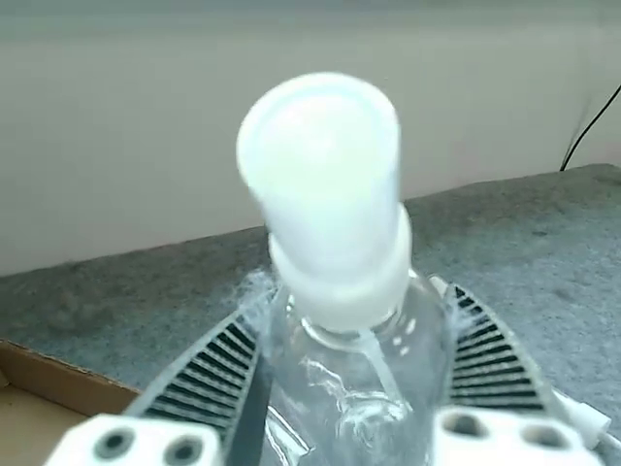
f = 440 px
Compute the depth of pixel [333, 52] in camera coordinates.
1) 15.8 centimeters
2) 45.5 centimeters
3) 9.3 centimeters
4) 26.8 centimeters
2
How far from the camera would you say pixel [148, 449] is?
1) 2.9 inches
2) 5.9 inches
1
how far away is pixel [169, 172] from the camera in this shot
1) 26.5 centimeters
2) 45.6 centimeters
2
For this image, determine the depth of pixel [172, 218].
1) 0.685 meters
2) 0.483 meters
2
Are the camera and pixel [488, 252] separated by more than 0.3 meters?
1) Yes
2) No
1
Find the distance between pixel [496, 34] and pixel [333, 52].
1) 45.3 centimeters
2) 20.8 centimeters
2
